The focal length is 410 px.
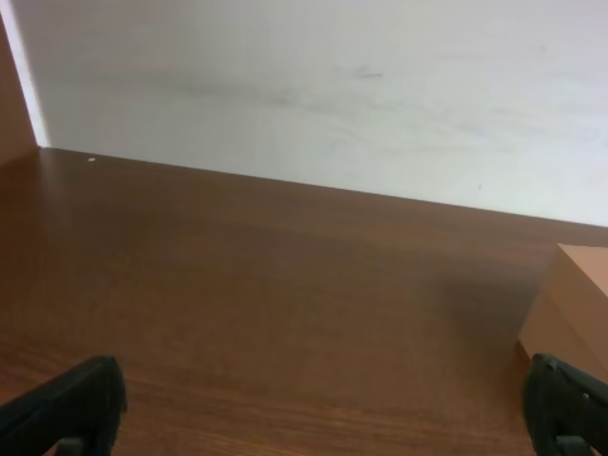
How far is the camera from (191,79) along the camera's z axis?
61.0 centimetres

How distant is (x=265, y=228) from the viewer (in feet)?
1.683

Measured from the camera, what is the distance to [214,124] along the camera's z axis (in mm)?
636

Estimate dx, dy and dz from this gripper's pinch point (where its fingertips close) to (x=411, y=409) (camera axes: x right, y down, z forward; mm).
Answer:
(73, 98, 197)

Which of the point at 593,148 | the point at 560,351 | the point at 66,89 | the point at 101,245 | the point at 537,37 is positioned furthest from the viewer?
the point at 66,89

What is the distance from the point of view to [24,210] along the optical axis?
0.519 metres

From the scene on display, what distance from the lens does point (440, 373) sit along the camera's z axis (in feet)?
1.060

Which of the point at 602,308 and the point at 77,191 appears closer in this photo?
the point at 602,308

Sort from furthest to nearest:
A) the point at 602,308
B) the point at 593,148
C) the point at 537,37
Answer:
1. the point at 593,148
2. the point at 537,37
3. the point at 602,308

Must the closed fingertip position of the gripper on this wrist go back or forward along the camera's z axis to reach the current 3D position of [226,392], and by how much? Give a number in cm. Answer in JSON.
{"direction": "forward", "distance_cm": 20.4}

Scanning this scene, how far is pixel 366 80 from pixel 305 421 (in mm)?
443

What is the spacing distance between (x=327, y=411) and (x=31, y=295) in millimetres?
287

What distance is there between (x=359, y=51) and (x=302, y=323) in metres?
0.374

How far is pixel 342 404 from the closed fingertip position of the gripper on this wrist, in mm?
221

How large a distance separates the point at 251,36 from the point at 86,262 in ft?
1.175

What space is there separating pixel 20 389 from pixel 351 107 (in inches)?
18.93

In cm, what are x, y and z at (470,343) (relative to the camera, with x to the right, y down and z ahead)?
(14.7, 10.2, 35.3)

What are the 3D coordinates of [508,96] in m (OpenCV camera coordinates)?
(0.273, -0.174, 0.529)

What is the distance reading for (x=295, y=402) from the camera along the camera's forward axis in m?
0.294

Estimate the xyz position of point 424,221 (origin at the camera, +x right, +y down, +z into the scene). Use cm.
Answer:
(16.7, -0.9, 55.7)

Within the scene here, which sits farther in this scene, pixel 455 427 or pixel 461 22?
pixel 461 22

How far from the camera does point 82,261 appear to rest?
1.416 ft

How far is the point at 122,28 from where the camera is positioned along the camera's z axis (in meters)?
0.598

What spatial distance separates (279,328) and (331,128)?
0.340 metres

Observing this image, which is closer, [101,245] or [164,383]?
[164,383]

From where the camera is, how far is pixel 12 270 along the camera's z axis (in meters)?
0.413

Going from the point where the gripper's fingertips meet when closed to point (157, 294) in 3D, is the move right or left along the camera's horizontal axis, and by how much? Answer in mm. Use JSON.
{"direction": "left", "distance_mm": 141}
